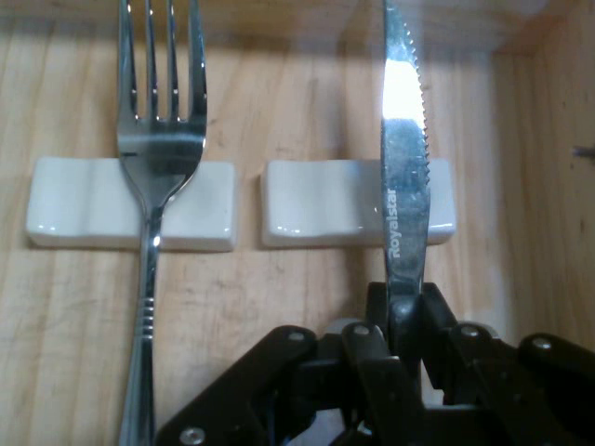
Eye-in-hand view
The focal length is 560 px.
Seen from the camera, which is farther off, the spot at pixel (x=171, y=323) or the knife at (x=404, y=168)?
the spot at pixel (x=171, y=323)
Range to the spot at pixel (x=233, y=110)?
24.1 centimetres
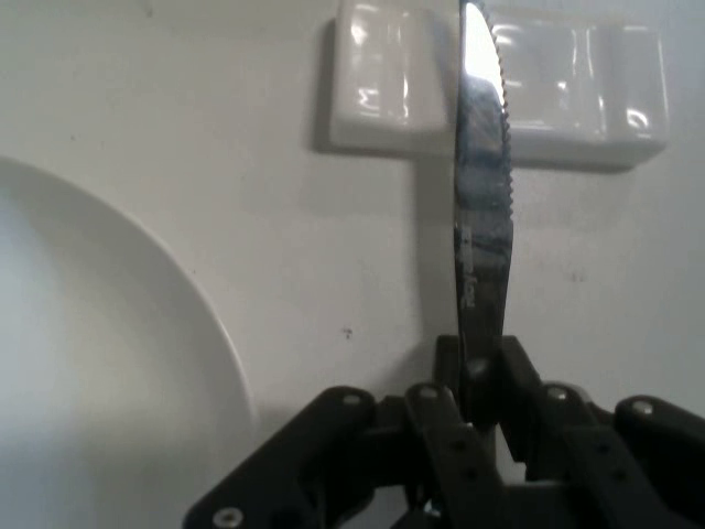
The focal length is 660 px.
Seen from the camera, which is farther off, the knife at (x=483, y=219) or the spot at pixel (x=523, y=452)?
the knife at (x=483, y=219)
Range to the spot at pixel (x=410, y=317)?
20.6 centimetres
